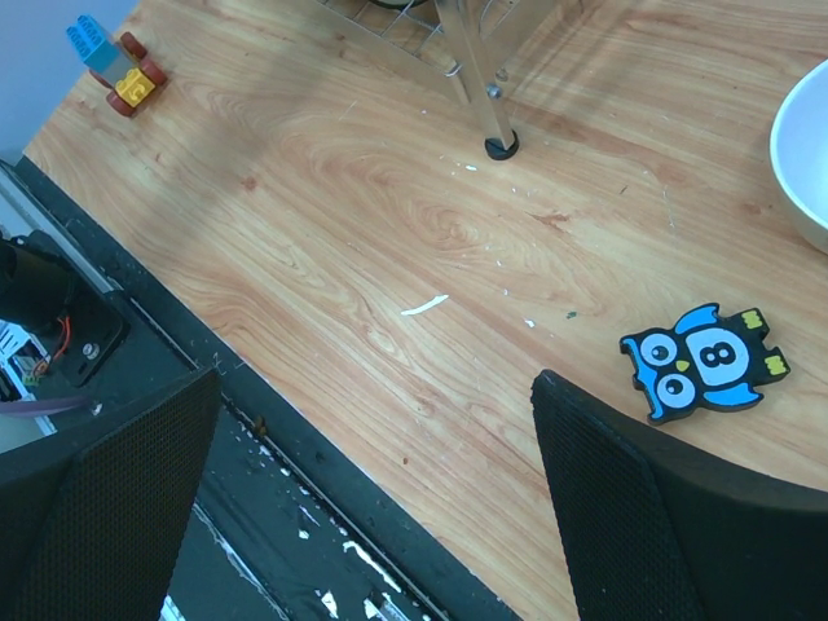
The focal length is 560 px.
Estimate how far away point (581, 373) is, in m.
0.321
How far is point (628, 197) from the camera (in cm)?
34.6
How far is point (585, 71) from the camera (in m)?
0.387
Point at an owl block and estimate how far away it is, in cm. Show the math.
Position in the image: (704, 361)
Endpoints: (641, 390), (762, 341)
Span in pixels = √((762 - 641)² + (390 - 341)²) = 131 px
True span ≈ 6.3 cm
Depth = focal length · true span / span in pixels = 560 · 6.3 / 131 = 26.9 cm
